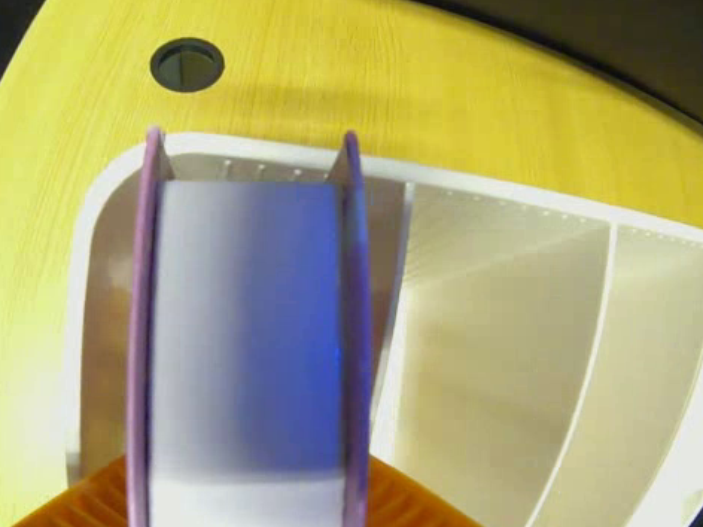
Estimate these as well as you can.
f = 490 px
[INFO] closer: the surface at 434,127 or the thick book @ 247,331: thick book @ 247,331
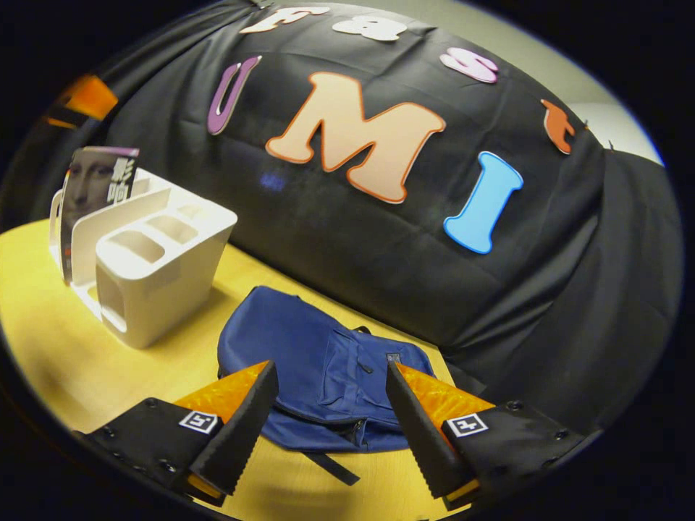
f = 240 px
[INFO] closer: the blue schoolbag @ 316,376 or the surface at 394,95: blue schoolbag @ 316,376
